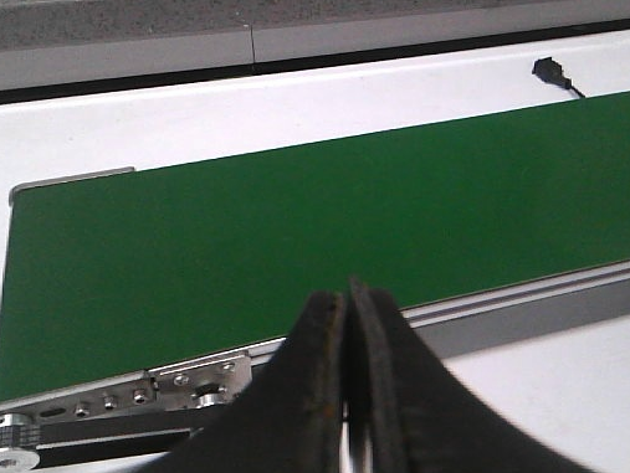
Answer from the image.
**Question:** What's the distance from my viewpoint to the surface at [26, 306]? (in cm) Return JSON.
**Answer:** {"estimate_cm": 35.1}

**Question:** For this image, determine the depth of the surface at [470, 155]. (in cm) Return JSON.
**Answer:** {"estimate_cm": 42.6}

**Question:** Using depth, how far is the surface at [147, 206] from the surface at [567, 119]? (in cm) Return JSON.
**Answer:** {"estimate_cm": 31.0}

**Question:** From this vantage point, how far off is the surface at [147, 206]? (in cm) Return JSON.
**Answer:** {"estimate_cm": 39.7}

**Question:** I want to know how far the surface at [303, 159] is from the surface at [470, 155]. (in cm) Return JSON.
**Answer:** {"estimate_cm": 11.8}

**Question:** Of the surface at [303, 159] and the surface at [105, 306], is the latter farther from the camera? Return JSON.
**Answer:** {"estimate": false}

